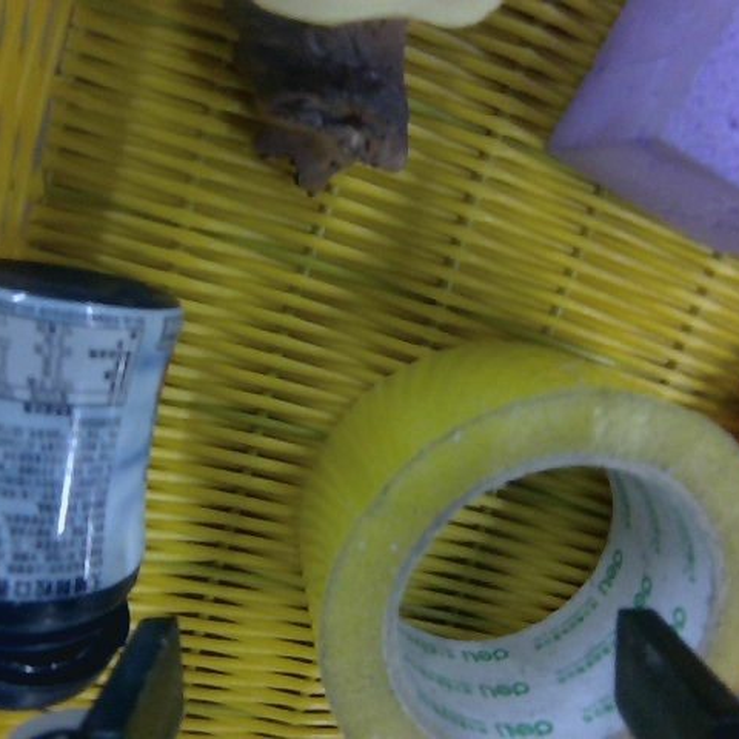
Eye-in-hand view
[INFO] fingertip-to-tape located at x=471, y=419 displacement: 1.6 centimetres to the right, 4.8 centimetres up, 0.6 centimetres back
[INFO] the basket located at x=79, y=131 left/right of gripper: left
[INFO] in-hand camera vertical offset from the tool axis to the basket: 11.2 centimetres up
[INFO] remaining stroke from the jaw tips to the basket: 2.0 centimetres
